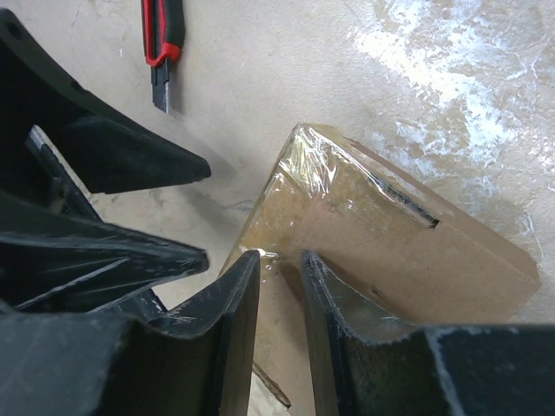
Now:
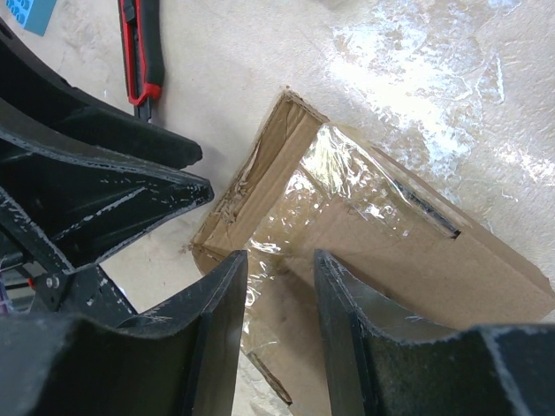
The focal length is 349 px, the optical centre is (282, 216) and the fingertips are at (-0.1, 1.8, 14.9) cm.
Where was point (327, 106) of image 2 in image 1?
[360, 78]
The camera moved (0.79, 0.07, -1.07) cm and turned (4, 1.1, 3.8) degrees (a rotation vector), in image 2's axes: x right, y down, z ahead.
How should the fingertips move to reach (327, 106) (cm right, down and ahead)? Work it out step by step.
Match in image 1: (360, 78)
Lens distortion: small
With the camera's turn undone = (360, 78) rotated by (-4, -1.1, -3.8) degrees = (343, 101)
Shift in x = 343 - 327 = 16 px
Pixels from centre = 343 - 282 = 61 px
Depth = (focal length * move right - pixels from centre * move ahead) / shift = (349 * 0.79 - 61 * (-1.07)) / 16 = (275.71 - (-65.27)) / 16 = 340.98 / 16 = 21.3 cm
Right of the camera = (x - centre x) * depth / focal length = (327 - 282) * 21.3 / 349 = 2.7 cm
Down from the camera = (y - centre y) * depth / focal length = (106 - 216) * 21.3 / 349 = -6.7 cm
From the fingertips = (right, down, depth) - fingertips = (2.7, -6.7, 21.3) - (-0.1, 1.8, 14.9) = (2.8, -8.5, 6.4) cm
If I closed now, would that point be between the fingertips? no
